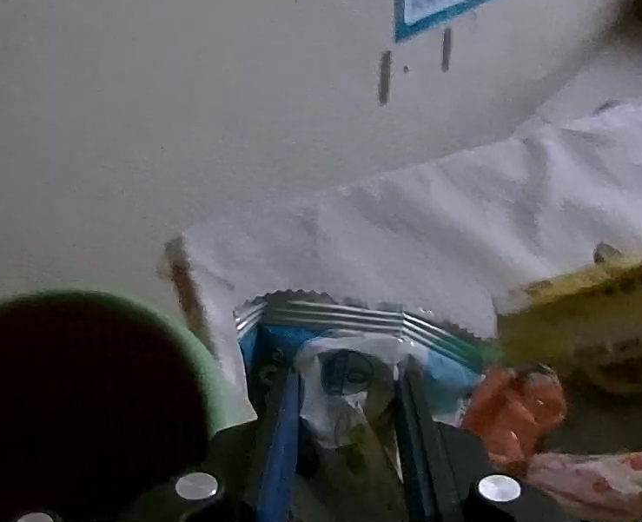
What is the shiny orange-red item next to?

It is next to a yellow packet and a blue and white wrapper.

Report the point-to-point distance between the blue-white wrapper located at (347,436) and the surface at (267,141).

I get 53.9 cm.

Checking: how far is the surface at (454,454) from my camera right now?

I'd say 8.7 cm.

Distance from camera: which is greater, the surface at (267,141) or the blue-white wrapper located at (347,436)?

The surface at (267,141) sits farther back.

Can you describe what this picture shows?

A gripper reaches toward a blue and white wrapper on a white crumpled surface, with other colourful wrapped items to the right and a dark round opening with a green rim to the left.

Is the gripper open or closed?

The gripper is open, with a gap between its two fingers.

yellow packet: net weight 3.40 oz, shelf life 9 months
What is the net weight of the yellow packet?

3.40 oz

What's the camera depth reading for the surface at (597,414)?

I'd say 25.1 cm.

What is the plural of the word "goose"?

Geese

